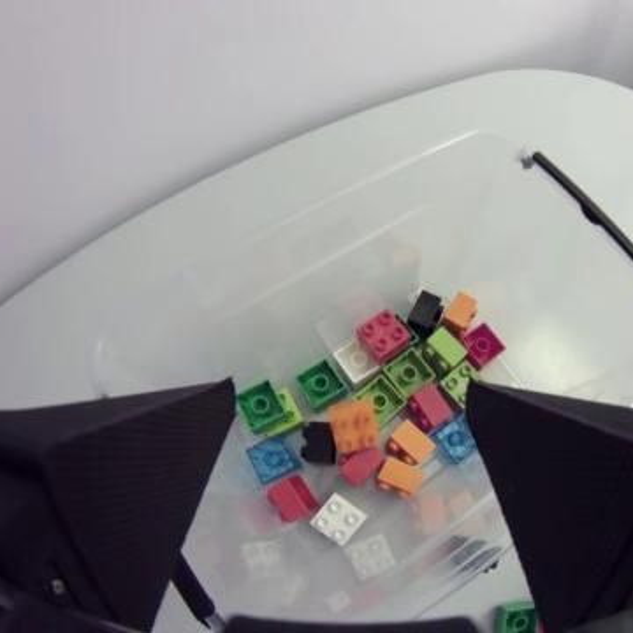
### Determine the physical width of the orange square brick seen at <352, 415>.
Approximately 3.4 cm

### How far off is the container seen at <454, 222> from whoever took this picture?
Approximately 28.9 cm

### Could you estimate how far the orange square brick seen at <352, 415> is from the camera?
Approximately 28.6 cm

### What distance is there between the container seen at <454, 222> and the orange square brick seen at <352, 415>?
Approximately 16.3 cm

